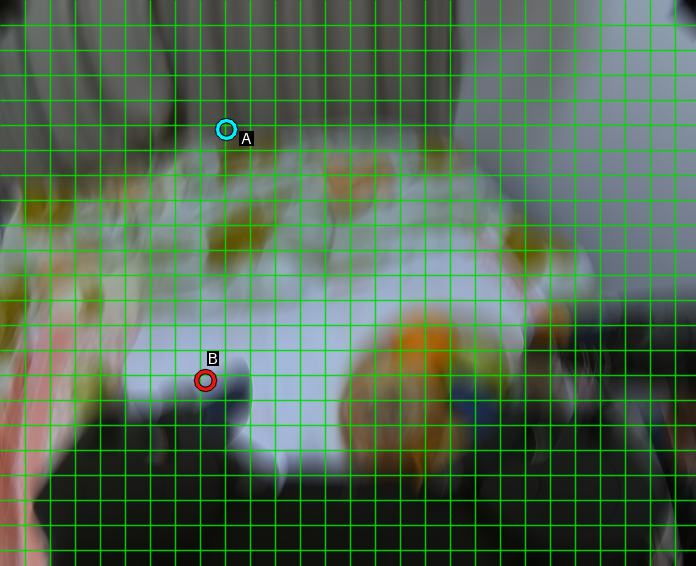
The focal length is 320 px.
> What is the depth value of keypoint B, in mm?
284 mm
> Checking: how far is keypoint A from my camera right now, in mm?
1146 mm
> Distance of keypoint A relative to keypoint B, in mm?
1232 mm
